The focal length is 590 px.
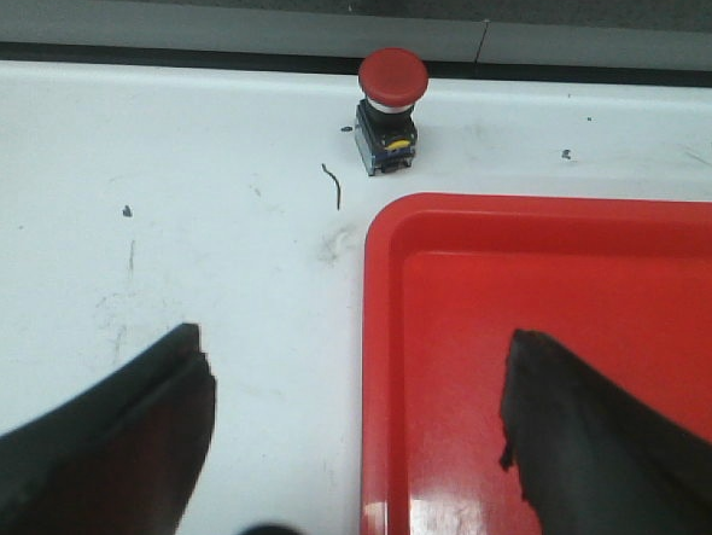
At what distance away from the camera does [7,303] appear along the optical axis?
33.2cm

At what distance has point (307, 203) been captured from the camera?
36.4 centimetres

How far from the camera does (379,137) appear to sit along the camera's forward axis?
1.124ft

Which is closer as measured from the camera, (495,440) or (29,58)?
(495,440)

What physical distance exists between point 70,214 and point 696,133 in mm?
407

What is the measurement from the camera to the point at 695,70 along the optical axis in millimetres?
412

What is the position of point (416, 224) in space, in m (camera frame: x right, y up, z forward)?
(0.034, 0.025, 0.332)

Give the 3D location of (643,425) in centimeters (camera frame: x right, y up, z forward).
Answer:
(3.8, -2.1, 8.0)

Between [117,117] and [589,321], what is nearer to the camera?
[589,321]

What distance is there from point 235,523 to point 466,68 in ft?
1.05

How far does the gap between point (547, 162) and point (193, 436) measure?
0.33m

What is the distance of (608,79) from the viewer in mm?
414

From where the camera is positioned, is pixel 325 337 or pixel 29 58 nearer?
pixel 325 337

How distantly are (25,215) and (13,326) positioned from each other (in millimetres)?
69

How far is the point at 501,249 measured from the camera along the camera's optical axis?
348 millimetres

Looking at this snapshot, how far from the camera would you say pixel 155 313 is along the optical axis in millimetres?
333

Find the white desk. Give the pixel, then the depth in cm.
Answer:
(159, 186), 36.5 cm

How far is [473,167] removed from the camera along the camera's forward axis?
1.244ft
